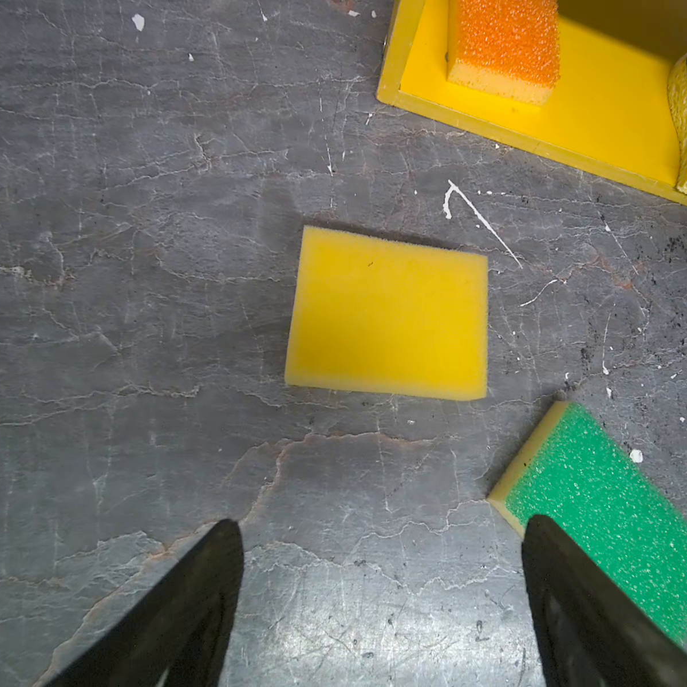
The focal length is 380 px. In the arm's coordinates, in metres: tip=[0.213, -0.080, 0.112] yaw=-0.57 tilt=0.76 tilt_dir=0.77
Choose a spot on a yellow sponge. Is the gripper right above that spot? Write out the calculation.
Yellow sponge: pixel (389, 312)
Where the gripper would land: (335, 495)
Error right in the image ≈ 0.021 m
Error up in the image ≈ 0.081 m
Image right, in the arm's axes = (cos(yaw), sin(yaw)) = (cos(-0.57), sin(-0.57)) = (0.842, -0.540)
Image up, in the arm's axes = (-sin(yaw), cos(yaw)) = (0.540, 0.842)
Move = error right · image right + error up · image up = 0.021 · (0.842, -0.540) + 0.081 · (0.540, 0.842) = (0.061, 0.057) m
Target = tip + move = (0.213, -0.080) + (0.061, 0.057) = (0.274, -0.023) m
Length of the move = √(0.061² + 0.057²) = 0.083 m
Lined up (within 0.02 m)? 0.083 ≥ 0.02, so no
